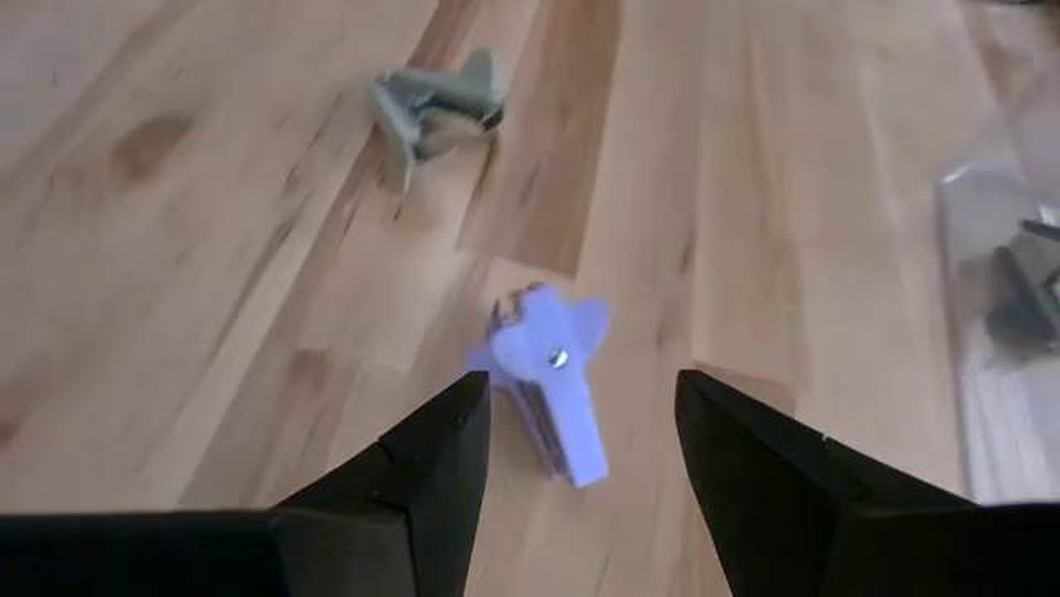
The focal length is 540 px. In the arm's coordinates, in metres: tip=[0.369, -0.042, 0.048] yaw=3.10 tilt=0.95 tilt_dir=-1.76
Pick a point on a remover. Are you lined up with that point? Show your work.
Remover: at (550, 373)
Going straight down, the gripper lands at: (554, 442)
Error right in the image: about -0.004 m
Error up in the image: about 0.014 m
Image right, in the arm's axes = (cos(yaw), sin(yaw)) = (cos(3.10), sin(3.10)) = (-0.999, 0.042)
Image up, in the arm's axes = (-sin(yaw), cos(yaw)) = (-0.042, -0.999)
Move = error right * image right + error up * image up = -0.004 * (-0.999, 0.042) + 0.014 * (-0.042, -0.999) = (0.003, -0.014) m
New position = tip + move = (0.369, -0.042) + (0.003, -0.014) = (0.372, -0.056) m
Length of the move = sqrt(0.003^2 + (-0.014)^2) = 0.014 m
Lined up (within 0.02 m)? 0.014 < 0.02, so yes
